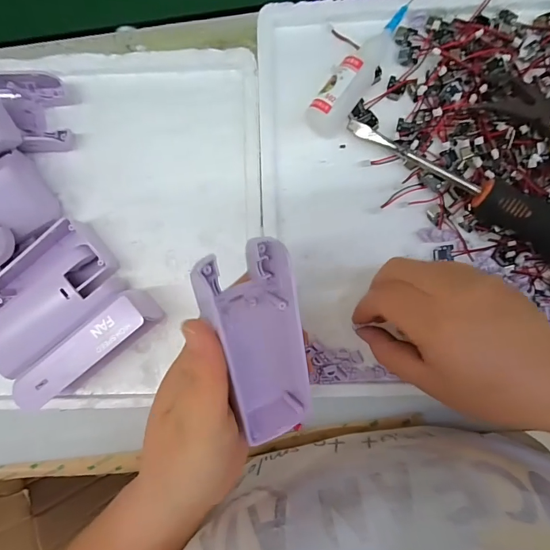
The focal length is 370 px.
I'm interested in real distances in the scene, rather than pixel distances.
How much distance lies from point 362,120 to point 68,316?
0.803 ft

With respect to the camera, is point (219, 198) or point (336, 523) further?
point (219, 198)

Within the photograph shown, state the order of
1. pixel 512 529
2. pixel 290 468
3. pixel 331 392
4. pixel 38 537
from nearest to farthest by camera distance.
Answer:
1. pixel 512 529
2. pixel 290 468
3. pixel 331 392
4. pixel 38 537

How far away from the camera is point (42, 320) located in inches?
9.60

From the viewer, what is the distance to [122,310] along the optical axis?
0.764ft

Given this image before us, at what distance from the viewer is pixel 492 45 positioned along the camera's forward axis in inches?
11.22

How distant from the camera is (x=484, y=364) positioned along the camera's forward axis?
191mm

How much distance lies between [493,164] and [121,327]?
0.27 metres

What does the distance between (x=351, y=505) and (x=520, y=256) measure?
8.22 inches

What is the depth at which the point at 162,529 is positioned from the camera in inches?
7.18

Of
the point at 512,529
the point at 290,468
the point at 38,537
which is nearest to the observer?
the point at 512,529

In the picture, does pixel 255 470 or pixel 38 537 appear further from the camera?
pixel 38 537

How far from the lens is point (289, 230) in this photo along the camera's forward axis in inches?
11.01

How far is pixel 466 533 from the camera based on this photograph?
0.16 meters

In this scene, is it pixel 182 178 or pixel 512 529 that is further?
pixel 182 178

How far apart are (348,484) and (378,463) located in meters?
0.02

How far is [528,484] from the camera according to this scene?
0.603ft

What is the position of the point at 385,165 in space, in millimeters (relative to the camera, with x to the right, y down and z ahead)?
(77, -74, 282)

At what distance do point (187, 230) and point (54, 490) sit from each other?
40.3cm

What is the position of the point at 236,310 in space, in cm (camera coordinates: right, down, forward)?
(-2.1, 2.0, 19.1)

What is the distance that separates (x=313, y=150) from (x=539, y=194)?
155 mm

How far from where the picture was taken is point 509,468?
198 mm

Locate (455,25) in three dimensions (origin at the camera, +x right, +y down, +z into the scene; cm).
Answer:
(11.9, -16.4, 28.4)
